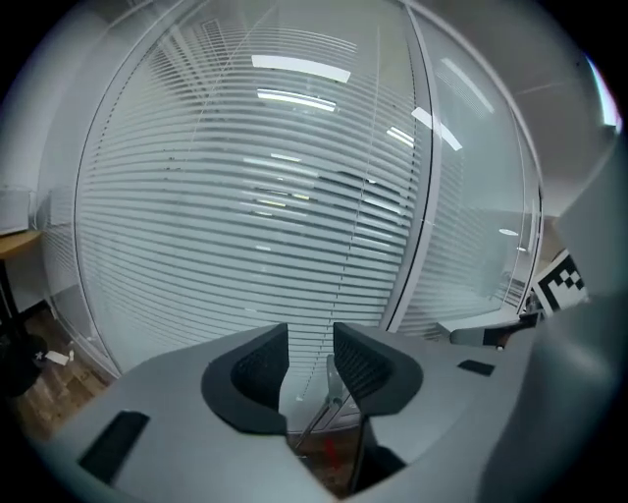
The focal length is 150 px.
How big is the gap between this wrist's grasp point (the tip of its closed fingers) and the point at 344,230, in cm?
24.3

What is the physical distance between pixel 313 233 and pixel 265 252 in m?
0.110

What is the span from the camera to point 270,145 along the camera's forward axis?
0.866ft

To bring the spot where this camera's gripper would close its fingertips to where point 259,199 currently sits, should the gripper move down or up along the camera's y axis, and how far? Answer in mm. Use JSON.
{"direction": "up", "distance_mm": 160}

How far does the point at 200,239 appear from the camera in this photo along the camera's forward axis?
0.908 feet

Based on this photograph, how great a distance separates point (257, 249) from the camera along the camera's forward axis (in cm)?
30.1

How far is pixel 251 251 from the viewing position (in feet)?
0.986

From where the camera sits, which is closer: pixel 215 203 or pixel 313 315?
pixel 215 203

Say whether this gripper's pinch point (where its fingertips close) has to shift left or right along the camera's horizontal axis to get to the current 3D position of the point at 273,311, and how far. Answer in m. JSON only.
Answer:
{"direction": "left", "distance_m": 0.105}

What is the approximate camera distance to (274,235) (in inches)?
11.86

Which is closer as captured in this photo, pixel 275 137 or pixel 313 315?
pixel 275 137

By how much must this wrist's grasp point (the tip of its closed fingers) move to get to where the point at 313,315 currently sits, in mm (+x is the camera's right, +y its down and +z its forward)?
(-10, 105, 238)

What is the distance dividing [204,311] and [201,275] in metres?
0.098

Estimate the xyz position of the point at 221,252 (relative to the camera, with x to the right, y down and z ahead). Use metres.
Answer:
(-0.201, 0.003, 0.290)

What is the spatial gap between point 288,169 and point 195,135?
23.9cm

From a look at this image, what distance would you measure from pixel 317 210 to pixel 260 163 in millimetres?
155

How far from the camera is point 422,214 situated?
32.1 cm

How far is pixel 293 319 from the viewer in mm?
343

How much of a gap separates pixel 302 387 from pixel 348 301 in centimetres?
35.4

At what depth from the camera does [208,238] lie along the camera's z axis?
28.0 cm

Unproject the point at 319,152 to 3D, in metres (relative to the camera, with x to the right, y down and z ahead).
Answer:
(0.011, -0.211, 0.281)

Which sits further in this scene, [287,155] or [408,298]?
[408,298]

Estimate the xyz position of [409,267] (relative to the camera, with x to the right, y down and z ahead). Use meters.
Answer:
(0.244, 0.041, 0.340)

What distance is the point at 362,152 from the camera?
0.293 m

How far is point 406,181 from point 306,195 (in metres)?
0.257
